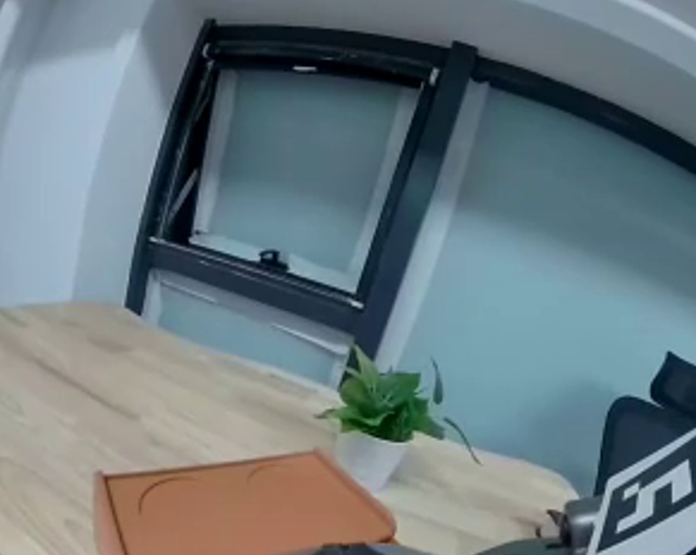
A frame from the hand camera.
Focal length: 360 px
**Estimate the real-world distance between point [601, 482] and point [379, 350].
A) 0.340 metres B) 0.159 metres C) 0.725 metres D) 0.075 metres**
C

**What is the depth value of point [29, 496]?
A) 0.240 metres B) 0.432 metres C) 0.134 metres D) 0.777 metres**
A

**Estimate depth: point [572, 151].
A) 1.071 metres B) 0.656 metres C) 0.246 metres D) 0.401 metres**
A

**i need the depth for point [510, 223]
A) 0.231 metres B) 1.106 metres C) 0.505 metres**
B

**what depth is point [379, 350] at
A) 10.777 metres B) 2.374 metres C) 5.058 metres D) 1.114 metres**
D

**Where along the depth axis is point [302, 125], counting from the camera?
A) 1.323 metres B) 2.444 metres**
A

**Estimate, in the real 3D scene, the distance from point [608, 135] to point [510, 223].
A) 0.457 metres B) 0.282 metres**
A

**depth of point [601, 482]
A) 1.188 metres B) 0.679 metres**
B

